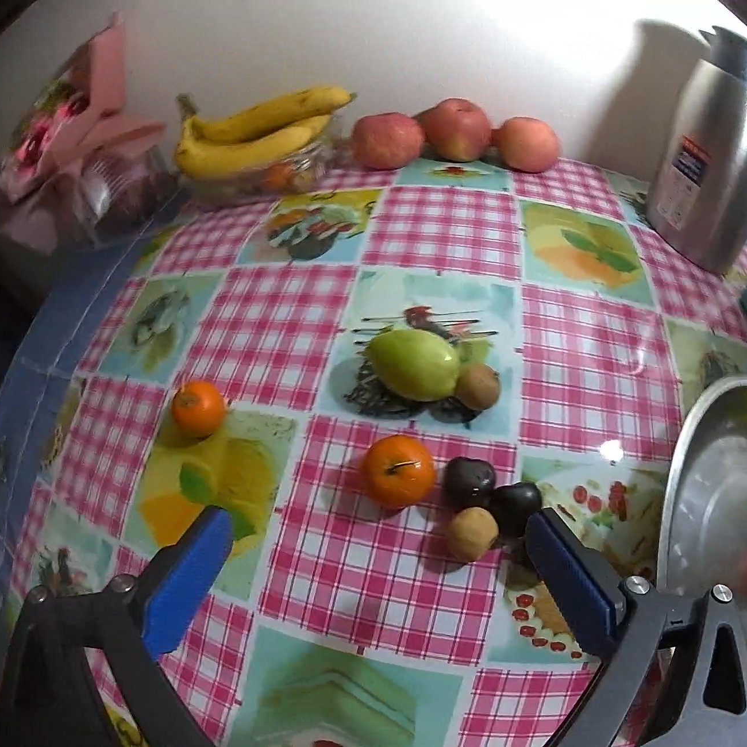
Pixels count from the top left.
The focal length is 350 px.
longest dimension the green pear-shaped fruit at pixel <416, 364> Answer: About 5.4 centimeters
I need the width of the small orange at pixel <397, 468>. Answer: About 3.5 centimeters
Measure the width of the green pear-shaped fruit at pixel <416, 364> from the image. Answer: About 3.8 centimeters
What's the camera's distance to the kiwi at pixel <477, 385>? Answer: About 18.2 centimeters
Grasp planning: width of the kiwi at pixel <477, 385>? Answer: About 2.5 centimeters
